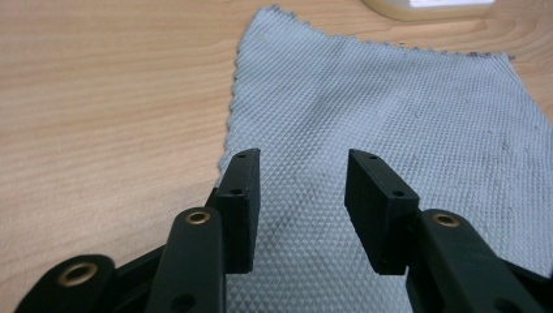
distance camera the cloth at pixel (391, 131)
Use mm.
About 183 mm.
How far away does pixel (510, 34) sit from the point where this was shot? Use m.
About 0.294 m.
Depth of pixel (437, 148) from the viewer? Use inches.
About 7.2 in.
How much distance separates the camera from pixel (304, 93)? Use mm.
About 186 mm.
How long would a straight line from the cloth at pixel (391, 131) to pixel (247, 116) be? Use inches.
About 3.7 in.
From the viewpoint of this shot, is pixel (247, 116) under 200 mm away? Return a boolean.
True
